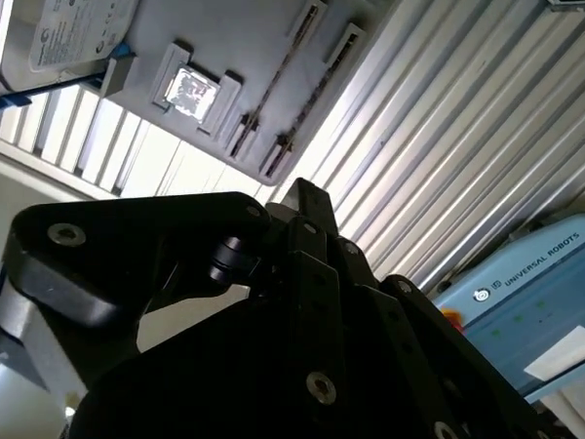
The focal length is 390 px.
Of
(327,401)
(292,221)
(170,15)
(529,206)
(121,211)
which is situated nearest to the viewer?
(327,401)

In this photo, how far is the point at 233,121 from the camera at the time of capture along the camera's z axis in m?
0.340

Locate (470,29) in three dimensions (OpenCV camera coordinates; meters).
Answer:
(0.145, -0.155, 0.313)

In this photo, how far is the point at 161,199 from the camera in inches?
3.85

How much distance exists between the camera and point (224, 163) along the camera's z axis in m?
0.361

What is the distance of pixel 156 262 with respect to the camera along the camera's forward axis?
0.267ft

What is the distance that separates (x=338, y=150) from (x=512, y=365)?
0.333 m

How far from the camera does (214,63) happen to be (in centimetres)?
31.9

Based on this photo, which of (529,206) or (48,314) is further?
(529,206)

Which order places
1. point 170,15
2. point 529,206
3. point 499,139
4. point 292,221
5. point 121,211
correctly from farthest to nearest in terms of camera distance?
point 529,206
point 499,139
point 170,15
point 292,221
point 121,211

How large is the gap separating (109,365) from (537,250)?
1.344 feet

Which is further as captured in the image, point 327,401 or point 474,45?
point 474,45

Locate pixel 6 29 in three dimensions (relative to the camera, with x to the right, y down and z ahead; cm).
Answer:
(-13.5, -8.9, 17.7)

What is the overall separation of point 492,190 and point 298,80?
22.0 cm

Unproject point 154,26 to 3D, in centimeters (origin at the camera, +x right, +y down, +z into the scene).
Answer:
(-11.1, -15.5, 30.5)

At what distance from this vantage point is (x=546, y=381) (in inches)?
18.60

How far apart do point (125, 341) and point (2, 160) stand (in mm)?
395

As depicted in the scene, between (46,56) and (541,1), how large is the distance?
0.358m

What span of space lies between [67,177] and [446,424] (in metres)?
0.404

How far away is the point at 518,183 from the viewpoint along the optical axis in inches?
14.92

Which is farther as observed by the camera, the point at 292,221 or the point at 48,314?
the point at 292,221

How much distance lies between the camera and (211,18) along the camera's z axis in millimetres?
302

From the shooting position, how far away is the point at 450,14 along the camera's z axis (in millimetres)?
308
